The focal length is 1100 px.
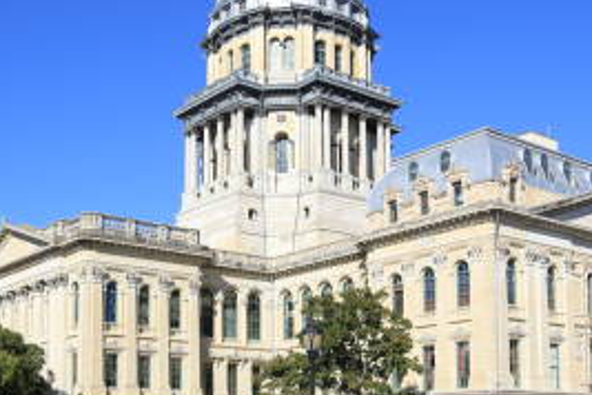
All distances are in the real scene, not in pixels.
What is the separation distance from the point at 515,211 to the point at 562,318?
7.49 meters

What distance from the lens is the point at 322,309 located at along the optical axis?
179 feet

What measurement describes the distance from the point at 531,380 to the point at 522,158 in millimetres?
12803

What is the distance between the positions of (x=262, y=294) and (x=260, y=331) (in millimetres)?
2607

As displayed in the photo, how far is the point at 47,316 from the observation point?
2793 inches

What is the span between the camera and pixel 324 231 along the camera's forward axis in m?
79.5

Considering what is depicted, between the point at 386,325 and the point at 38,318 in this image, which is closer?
the point at 386,325

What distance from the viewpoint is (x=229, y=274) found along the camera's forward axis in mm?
76064

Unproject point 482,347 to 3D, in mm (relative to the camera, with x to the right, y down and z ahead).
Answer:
(9923, 7980, 59417)

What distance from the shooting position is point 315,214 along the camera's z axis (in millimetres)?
79656

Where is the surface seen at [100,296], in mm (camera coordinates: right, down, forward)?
(-11694, 5924, 66365)

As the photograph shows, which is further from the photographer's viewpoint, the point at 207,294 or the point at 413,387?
the point at 207,294

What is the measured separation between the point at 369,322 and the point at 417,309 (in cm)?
1063

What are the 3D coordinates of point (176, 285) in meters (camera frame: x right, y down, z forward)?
(-7.67, 5.62, 70.91)

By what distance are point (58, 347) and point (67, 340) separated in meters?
0.76

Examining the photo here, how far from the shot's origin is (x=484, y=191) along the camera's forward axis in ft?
199

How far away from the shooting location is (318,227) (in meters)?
79.3

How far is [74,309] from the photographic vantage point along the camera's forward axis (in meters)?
68.1

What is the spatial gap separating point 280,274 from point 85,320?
16.4 meters

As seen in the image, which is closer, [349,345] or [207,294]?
[349,345]

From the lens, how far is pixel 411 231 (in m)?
64.3
